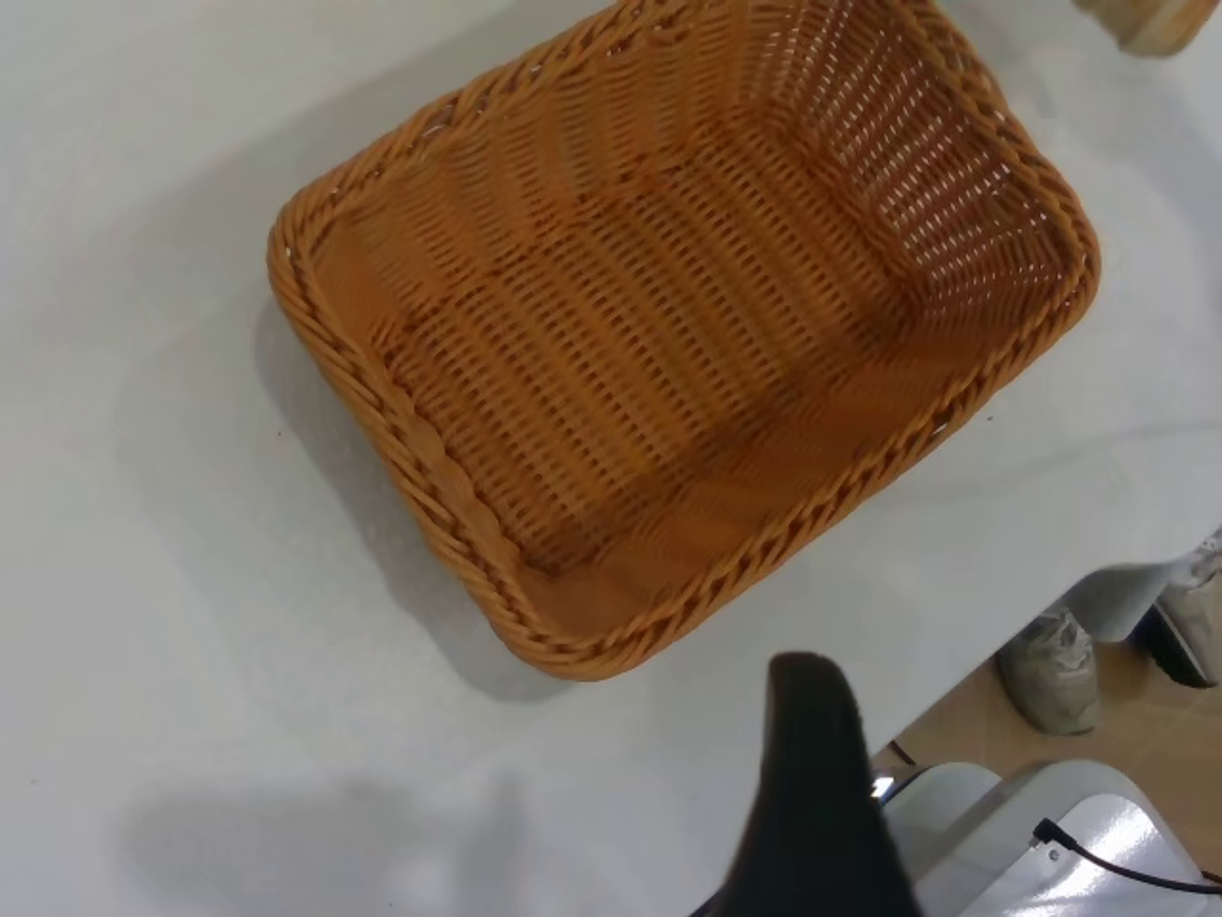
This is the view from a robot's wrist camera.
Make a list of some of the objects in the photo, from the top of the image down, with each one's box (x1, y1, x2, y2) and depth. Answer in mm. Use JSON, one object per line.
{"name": "brown wicker basket", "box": [269, 0, 1098, 678], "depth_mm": 512}
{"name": "gray shoe", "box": [1134, 569, 1222, 688], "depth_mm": 1488}
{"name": "gray shoe", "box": [997, 604, 1100, 736], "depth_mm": 1429}

